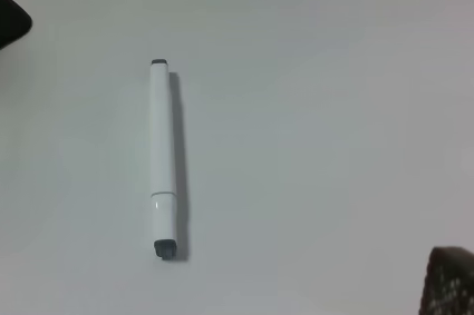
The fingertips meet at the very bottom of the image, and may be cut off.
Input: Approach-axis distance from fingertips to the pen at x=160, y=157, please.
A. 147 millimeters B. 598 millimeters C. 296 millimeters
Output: C
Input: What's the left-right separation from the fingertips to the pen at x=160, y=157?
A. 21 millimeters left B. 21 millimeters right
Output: B
